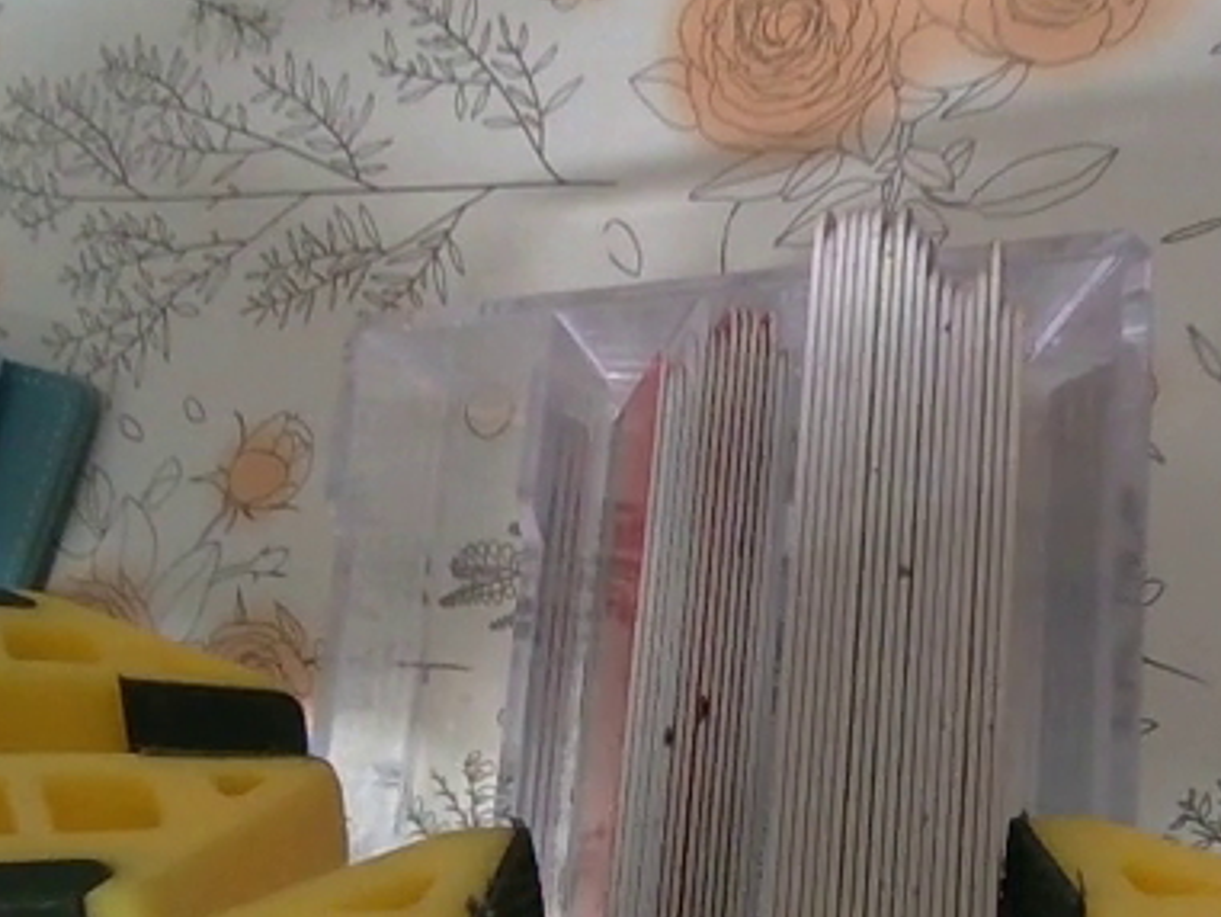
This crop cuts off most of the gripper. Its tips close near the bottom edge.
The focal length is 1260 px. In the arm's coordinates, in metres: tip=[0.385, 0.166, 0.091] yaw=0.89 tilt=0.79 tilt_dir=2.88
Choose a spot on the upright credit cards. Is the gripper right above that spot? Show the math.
Upright credit cards: at (831, 601)
Where the gripper would land: (828, 866)
Gap right in the picture ≈ 0.002 m
Gap up in the picture ≈ 0.022 m
Picture right, in the arm's axes = (cos(yaw), sin(yaw)) = (cos(0.89), sin(0.89)) = (0.629, 0.777)
Picture up, in the arm's axes = (-sin(yaw), cos(yaw)) = (-0.777, 0.629)
Move = gap right * picture right + gap up * picture up = 0.002 * (0.629, 0.777) + 0.022 * (-0.777, 0.629) = (-0.016, 0.015) m
Goal = tip + move = (0.385, 0.166) + (-0.016, 0.015) = (0.369, 0.181) m
Length of the move = sqrt((-0.016)^2 + 0.015^2) = 0.022 m
Lined up (within 0.02 m)? 0.022 >= 0.02, so no
